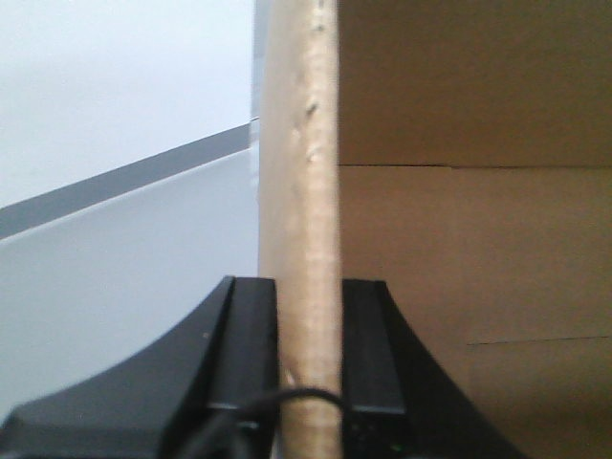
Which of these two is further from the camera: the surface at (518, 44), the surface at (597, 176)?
Of the surface at (518, 44) and the surface at (597, 176), the one with the larger depth is the surface at (597, 176).

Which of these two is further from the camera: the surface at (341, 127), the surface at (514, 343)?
Of the surface at (341, 127) and the surface at (514, 343), the one with the larger depth is the surface at (514, 343).

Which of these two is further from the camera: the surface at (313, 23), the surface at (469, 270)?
Of the surface at (313, 23) and the surface at (469, 270), the one with the larger depth is the surface at (469, 270).

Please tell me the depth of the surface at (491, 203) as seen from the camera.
The distance between the camera and the surface at (491, 203) comes out to 0.355 m.

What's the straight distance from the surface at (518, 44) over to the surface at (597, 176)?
The distance of the surface at (518, 44) from the surface at (597, 176) is about 0.241 m.

